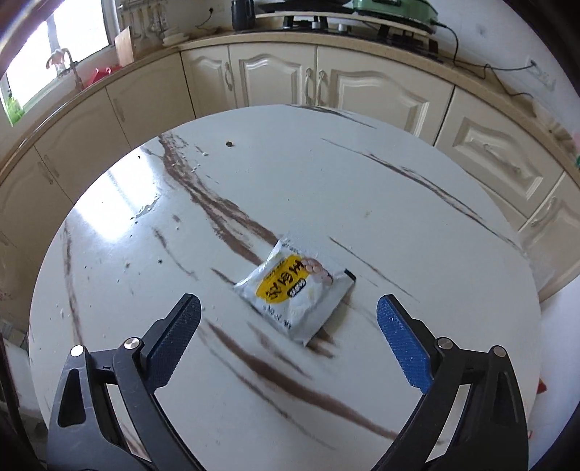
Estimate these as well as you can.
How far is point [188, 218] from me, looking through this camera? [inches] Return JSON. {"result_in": 6.9}
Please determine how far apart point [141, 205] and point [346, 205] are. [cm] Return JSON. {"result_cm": 19.3}
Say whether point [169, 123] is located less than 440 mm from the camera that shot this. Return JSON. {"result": false}
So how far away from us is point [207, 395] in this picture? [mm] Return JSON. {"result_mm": 100}
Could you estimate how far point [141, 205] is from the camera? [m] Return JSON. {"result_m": 0.187}
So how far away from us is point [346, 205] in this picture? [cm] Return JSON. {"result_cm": 17.9}
